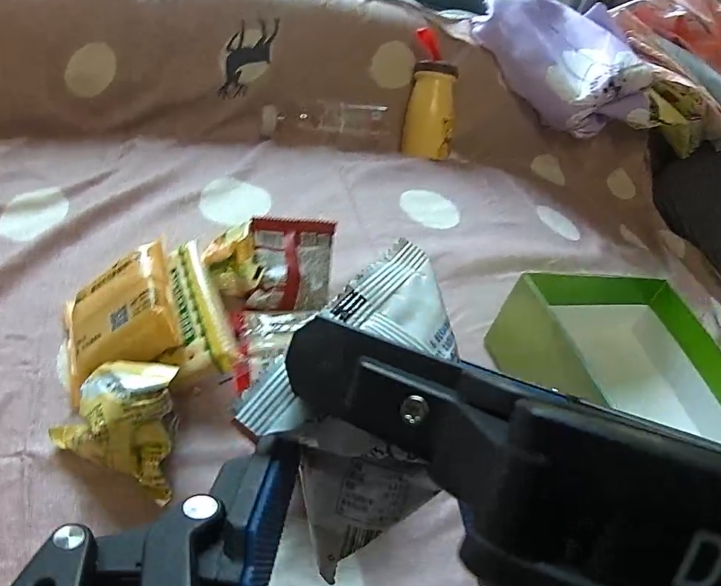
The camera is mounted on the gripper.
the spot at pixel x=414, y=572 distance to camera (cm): 20.6
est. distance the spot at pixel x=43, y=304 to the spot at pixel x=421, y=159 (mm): 473
